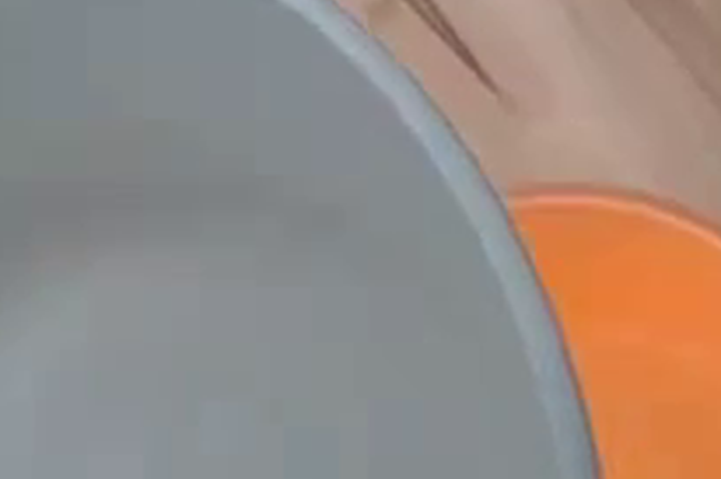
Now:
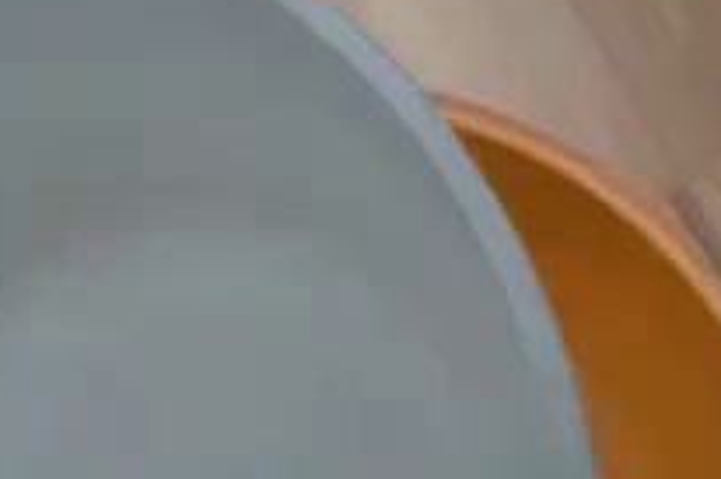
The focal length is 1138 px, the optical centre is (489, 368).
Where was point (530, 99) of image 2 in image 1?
[674, 161]
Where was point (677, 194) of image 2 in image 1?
out of view
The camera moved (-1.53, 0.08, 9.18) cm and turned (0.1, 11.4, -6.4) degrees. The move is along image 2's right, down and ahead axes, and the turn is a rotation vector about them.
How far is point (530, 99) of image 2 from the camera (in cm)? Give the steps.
Same point in image 1: (674, 161)
Lens distortion: small
With the camera's turn undone = (674, 161) rotated by (-0.1, -11.4, 6.4) degrees = (468, 175)
Disparity in y = 175 − 99 = 76 px
Pixels from centre = 175 − 368 = -193 px
Depth = (focal length × move down − pixels from centre × move ahead) ÷ disparity = (1138 × 0.08 − (-193) × 9.18) ÷ 76 = (91.04 − (-1771.74)) ÷ 76 = 1862.78 ÷ 76 = 24.5 cm
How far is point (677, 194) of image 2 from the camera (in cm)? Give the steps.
Same point in image 1: out of view, so can't triangulate
Depth ≈ 23.8 cm
